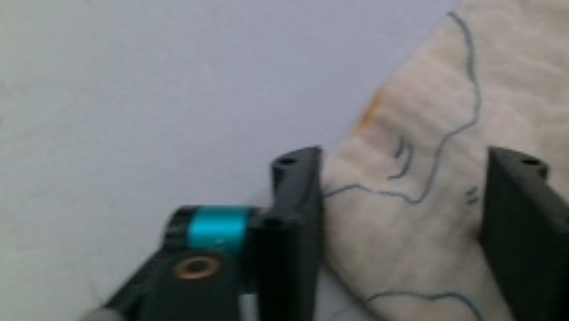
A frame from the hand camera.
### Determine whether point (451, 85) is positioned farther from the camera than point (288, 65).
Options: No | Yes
No

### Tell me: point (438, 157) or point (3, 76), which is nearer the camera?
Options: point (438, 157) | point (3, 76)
point (438, 157)

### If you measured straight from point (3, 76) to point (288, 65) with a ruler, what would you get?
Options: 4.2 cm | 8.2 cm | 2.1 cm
8.2 cm

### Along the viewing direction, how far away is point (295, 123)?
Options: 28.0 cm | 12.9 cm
12.9 cm

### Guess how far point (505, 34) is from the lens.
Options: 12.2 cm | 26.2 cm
12.2 cm

